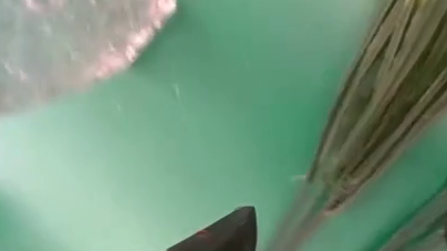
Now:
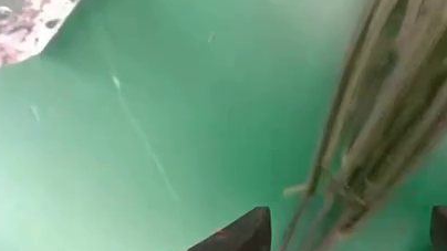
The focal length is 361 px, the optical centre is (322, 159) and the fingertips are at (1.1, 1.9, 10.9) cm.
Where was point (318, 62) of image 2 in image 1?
[324, 82]
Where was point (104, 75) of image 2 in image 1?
[169, 86]
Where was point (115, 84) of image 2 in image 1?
[176, 92]
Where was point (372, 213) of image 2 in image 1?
[353, 198]
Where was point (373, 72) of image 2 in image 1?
[359, 99]
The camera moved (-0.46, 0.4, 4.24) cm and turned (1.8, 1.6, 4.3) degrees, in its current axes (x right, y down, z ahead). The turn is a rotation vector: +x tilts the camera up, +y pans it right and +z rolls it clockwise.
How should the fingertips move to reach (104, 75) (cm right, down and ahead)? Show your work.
In image 1: (169, 86)
Lens distortion: small
With the camera's turn undone = (169, 86) rotated by (-1.8, -1.6, -4.3) degrees = (153, 109)
Shift in x = 153 - 104 = 49 px
Pixels from centre = 153 - 322 = -169 px
Depth = (focal length * move right - pixels from centre * move ahead) / shift = (361 * (-0.46) - (-169) * 4.24) / 49 = (-166.06 - (-716.56)) / 49 = 550.5 / 49 = 11.2 cm
Right of the camera = (x - centre x) * depth / focal length = (104 - 322) * 11.2 / 361 = -6.8 cm
Down from the camera = (y - centre y) * depth / focal length = (75 - 159) * 11.2 / 361 = -2.6 cm
From the fingertips = (right, down, depth) - fingertips = (-6.8, -2.6, 11.2) - (1.1, 1.9, 10.9) = (-7.9, -4.5, 0.3) cm
Between the fingers? no
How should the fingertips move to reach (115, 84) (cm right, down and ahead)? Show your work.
In image 1: (176, 92)
Lens distortion: small
With the camera's turn undone = (176, 92) rotated by (-1.8, -1.6, -4.3) degrees = (161, 114)
Shift in x = 161 - 115 = 46 px
Pixels from centre = 161 - 322 = -161 px
Depth = (focal length * move right - pixels from centre * move ahead) / shift = (361 * (-0.46) - (-161) * 4.24) / 46 = (-166.06 - (-682.64)) / 46 = 516.58 / 46 = 11.2 cm
Right of the camera = (x - centre x) * depth / focal length = (115 - 322) * 11.2 / 361 = -6.4 cm
Down from the camera = (y - centre y) * depth / focal length = (84 - 159) * 11.2 / 361 = -2.3 cm
From the fingertips = (right, down, depth) - fingertips = (-6.4, -2.3, 11.2) - (1.1, 1.9, 10.9) = (-7.5, -4.2, 0.3) cm
Between the fingers? no
